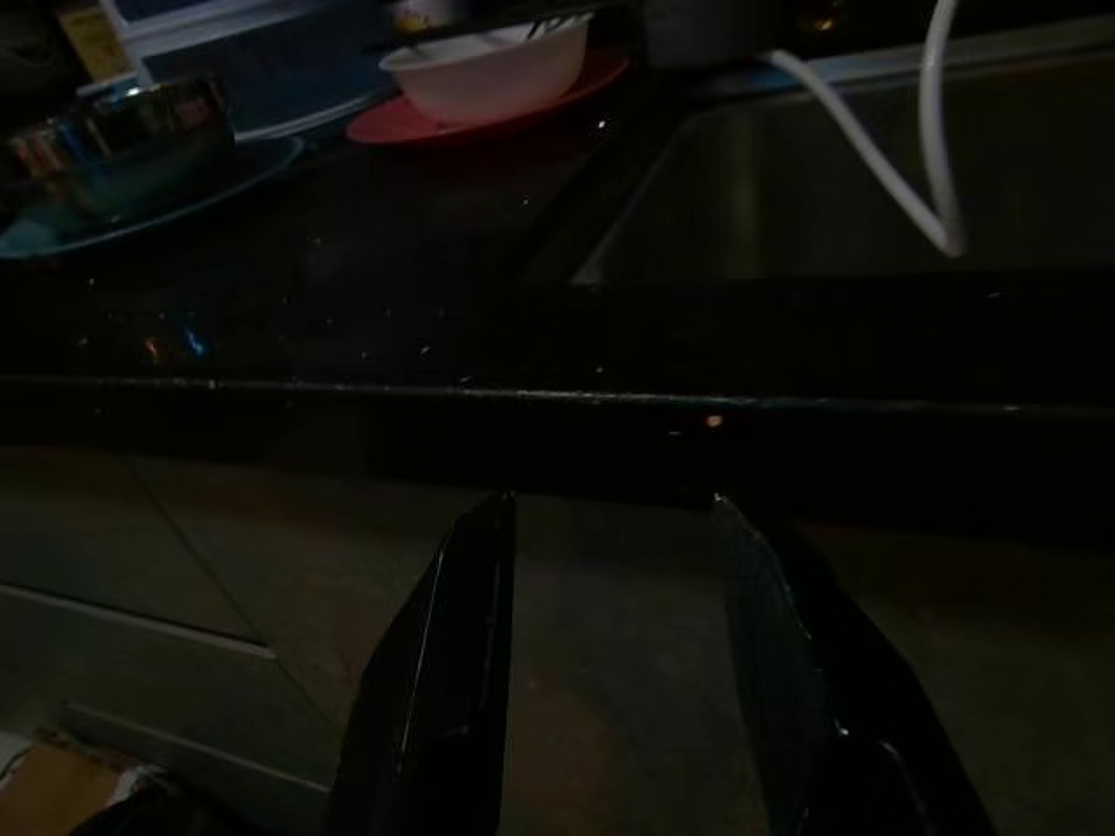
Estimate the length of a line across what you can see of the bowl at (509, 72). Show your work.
Real span ≈ 12.9 cm
Edges: (405, 92), (583, 59)
Span in pixels = √((583 − 405)² + (92 − 59)²) = 181 px
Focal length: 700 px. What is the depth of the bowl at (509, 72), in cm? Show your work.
Depth = focal length × real span ÷ span in pixels = 700 × 12.9 ÷ 181 = 49.9 cm
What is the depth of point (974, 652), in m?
0.25
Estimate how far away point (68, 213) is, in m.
0.46
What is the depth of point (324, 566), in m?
0.38
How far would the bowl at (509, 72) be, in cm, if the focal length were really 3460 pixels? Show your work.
Depth = focal length × real span ÷ span in pixels = 3460 × 12.9 ÷ 181 = 246.6 cm
